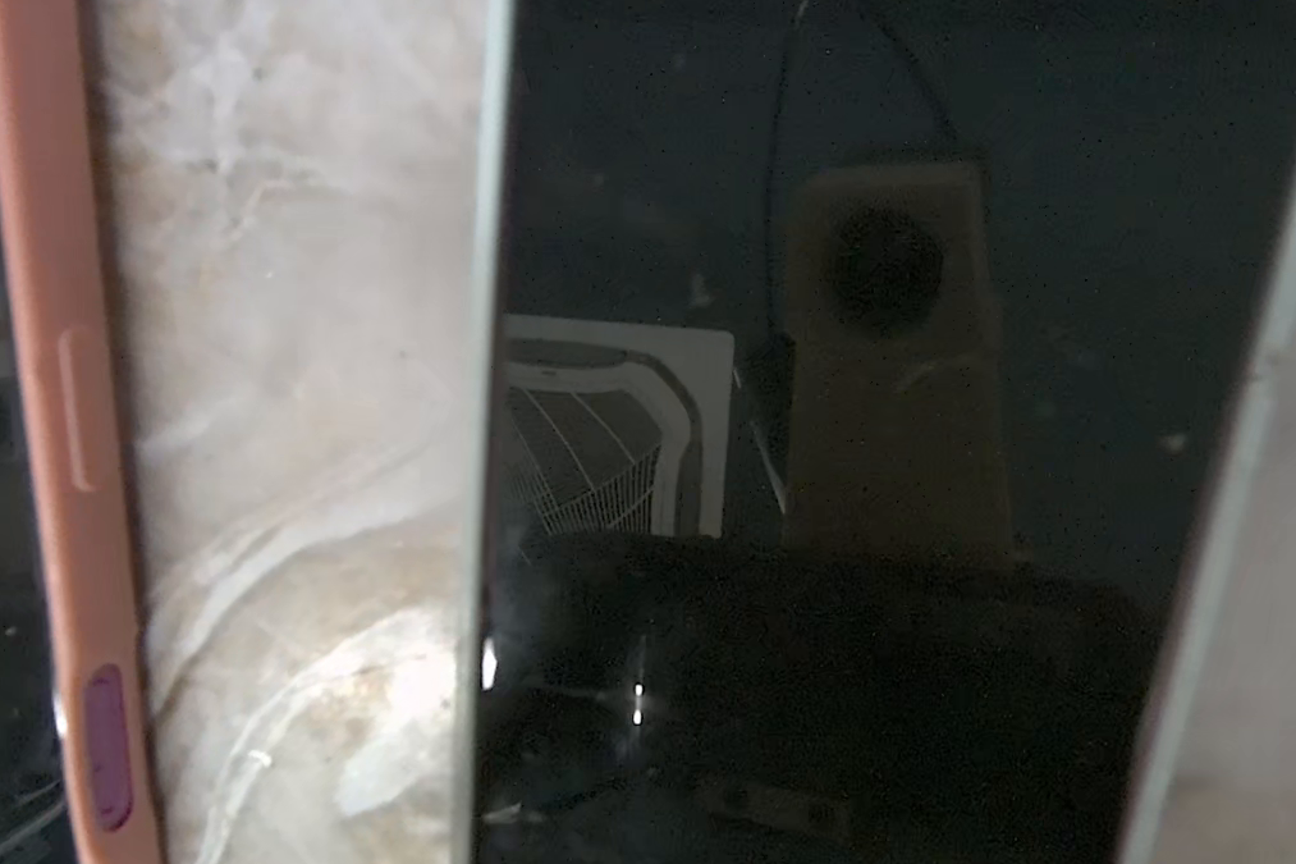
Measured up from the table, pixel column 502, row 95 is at 0 cm.
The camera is 9 cm above the table.
